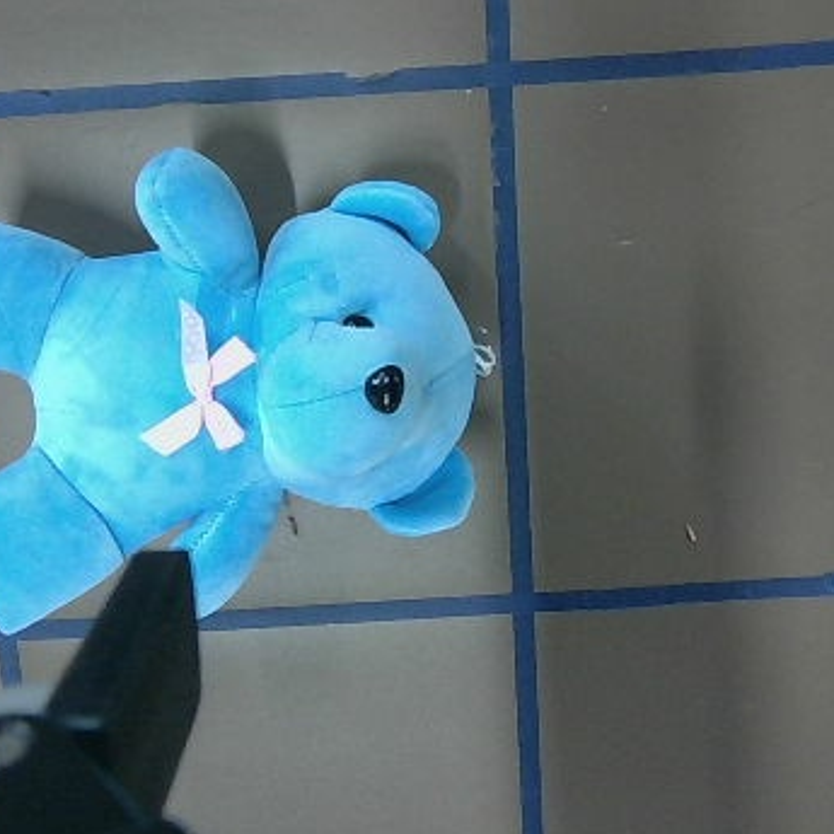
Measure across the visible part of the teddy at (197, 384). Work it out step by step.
True size ~ 15.0 cm
Opposite edges: (135, 187), (254, 563)
Size in pixels = sqrt((254 - 135)**2 + (563 - 187)**2) = 394 px
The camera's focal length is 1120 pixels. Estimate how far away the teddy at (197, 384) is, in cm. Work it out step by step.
Depth = focal length * true size / size in pixels = 1120 * 15.0 / 394 = 42.6 cm
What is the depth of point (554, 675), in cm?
50.0
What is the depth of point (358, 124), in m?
0.465
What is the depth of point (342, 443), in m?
0.398
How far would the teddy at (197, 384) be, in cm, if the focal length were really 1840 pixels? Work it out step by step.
Depth = focal length * true size / size in pixels = 1840 * 15.0 / 394 = 70.1 cm
